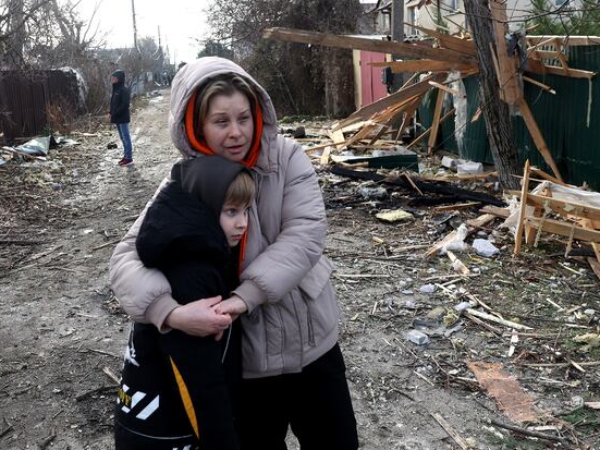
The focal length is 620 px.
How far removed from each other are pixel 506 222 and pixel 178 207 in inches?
203

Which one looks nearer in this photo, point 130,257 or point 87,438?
point 130,257

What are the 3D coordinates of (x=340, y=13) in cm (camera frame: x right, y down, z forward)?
(136, -711, 2087)

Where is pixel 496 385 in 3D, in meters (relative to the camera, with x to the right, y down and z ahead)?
(1.21, 0.99, 3.86)

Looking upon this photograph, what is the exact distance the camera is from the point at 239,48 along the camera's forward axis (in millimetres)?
23536

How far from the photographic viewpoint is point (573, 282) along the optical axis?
5470 millimetres

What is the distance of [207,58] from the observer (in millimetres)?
2122

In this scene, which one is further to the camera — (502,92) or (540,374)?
(502,92)

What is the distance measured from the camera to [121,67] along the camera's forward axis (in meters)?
32.9

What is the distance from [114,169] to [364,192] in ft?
18.5

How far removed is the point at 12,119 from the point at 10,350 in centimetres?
1399

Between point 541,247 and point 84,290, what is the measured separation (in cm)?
441

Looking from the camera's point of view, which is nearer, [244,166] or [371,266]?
[244,166]

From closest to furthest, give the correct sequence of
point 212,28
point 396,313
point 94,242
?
point 396,313
point 94,242
point 212,28

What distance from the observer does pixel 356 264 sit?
6.09m

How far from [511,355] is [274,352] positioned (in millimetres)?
2775

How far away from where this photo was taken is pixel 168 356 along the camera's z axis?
178 cm

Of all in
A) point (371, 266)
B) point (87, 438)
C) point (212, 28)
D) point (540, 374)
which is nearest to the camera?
point (87, 438)

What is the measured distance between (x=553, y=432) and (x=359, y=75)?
16.8m

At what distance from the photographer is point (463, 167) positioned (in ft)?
33.9

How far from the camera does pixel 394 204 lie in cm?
817

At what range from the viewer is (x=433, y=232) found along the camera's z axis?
702 centimetres

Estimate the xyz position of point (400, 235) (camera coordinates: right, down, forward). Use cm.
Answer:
(113, 12, 701)
